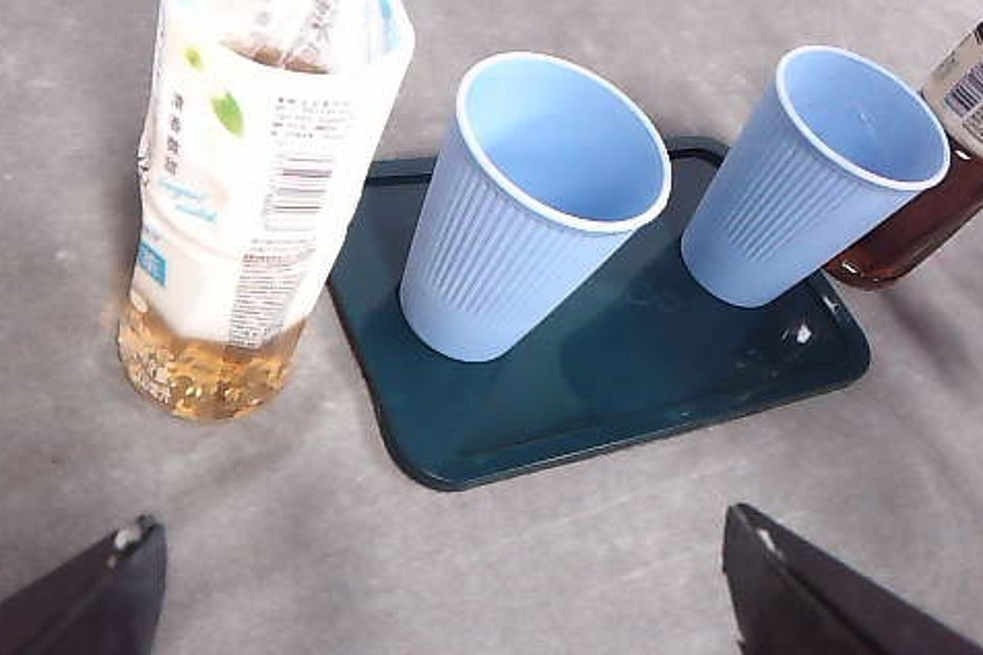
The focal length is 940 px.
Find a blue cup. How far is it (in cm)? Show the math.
Position in the image: (552, 166)
Opposite edges: (498, 356), (584, 71)
Size in the image = sqrt((584 - 498)**2 + (356 - 71)**2) = 298 px
True size ~ 11.8 cm
Depth = focal length * true size / size in the image = 940 * 11.8 / 298 = 37.2 cm
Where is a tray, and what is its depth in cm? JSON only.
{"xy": [641, 358], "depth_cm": 42.4}
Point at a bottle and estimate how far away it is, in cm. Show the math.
Position in the image: (281, 32)
Opposite edges: (150, 99), (381, 131)
Size in the image = sqrt((381 - 150)**2 + (131 - 99)**2) = 233 px
True size ~ 5.9 cm
Depth = focal length * true size / size in the image = 940 * 5.9 / 233 = 23.8 cm
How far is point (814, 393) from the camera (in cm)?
45.1
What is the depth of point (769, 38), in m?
0.622
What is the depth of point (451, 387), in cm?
38.1
